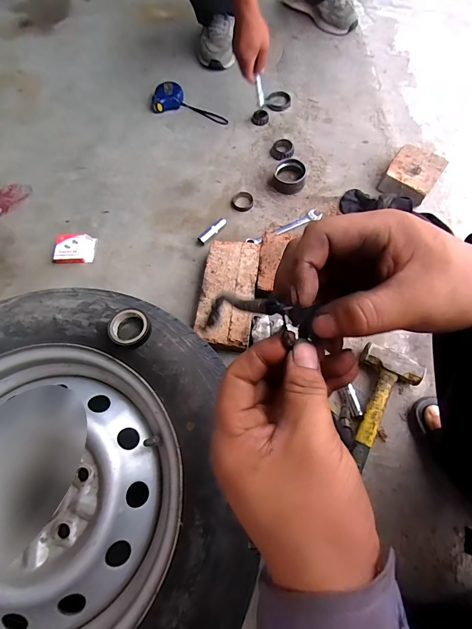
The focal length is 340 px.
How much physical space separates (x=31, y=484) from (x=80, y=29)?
1.359 meters

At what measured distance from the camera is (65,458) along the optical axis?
1.678 ft

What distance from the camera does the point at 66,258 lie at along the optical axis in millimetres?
771

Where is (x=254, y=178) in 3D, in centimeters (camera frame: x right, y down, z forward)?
(4.6, -33.2, 82.3)

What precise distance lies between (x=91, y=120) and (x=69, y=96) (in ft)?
0.445

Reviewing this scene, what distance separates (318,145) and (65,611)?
1.010 metres

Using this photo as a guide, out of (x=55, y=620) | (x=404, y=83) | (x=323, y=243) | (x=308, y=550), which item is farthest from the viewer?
(x=404, y=83)

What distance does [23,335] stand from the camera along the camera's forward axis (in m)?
0.510

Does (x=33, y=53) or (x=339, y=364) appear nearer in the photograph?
(x=339, y=364)

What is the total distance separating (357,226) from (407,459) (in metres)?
0.563

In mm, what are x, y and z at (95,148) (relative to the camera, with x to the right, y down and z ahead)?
(-371, -438, 893)

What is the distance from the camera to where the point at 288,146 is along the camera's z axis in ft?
2.824

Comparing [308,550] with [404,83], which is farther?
[404,83]

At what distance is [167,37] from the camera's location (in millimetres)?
1029

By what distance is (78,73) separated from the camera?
1018 millimetres

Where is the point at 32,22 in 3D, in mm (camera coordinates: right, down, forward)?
(-691, -991, 1149)

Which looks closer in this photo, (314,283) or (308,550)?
(308,550)

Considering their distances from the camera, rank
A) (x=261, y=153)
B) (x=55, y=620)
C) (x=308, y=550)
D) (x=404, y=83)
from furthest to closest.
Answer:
(x=404, y=83)
(x=261, y=153)
(x=55, y=620)
(x=308, y=550)

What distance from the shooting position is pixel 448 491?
0.577 m

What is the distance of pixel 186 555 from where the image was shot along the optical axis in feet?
1.315

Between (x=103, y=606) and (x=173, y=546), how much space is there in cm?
12.1

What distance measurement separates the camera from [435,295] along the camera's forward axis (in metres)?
0.181

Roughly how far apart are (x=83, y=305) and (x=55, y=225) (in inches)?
16.18
